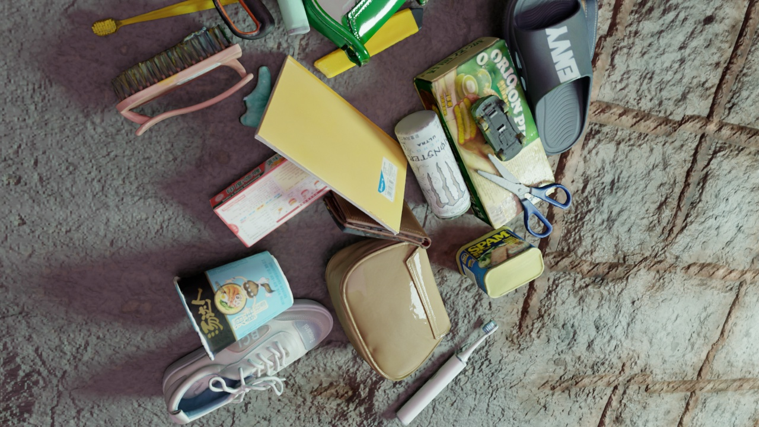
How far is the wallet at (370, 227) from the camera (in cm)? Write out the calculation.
Opposite edges: (323, 198), (430, 244)
Actual size parallel to the image plane: about 15.1 cm
Size in pixels = sqrt((430 - 323)^2 + (244 - 198)^2) = 116 px
Focal length: about 540 px
Distance from the camera = focal length * actual size / size in pixels = 540 * 15.1 / 116 = 70.3 cm
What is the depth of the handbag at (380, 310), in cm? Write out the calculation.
Opposite edges: (364, 239), (410, 375)
Actual size parallel to the image plane: about 20.0 cm
Size in pixels = sqrt((410 - 364)^2 + (375 - 239)^2) = 144 px
Distance from the camera = focal length * actual size / size in pixels = 540 * 20.0 / 144 = 75.0 cm
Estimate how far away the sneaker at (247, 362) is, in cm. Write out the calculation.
Opposite edges: (166, 407), (333, 324)
Actual size parallel to the image plane: about 24.6 cm
Size in pixels = sqrt((333 - 166)^2 + (407 - 324)^2) = 186 px
Distance from the camera = focal length * actual size / size in pixels = 540 * 24.6 / 186 = 71.4 cm
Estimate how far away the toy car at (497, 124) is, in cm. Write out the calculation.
Opposite edges: (481, 97), (515, 155)
Actual size parallel to the image plane: about 8.5 cm
Size in pixels = sqrt((515 - 481)^2 + (155 - 97)^2) = 67 px
Distance from the camera = focal length * actual size / size in pixels = 540 * 8.5 / 67 = 68.5 cm
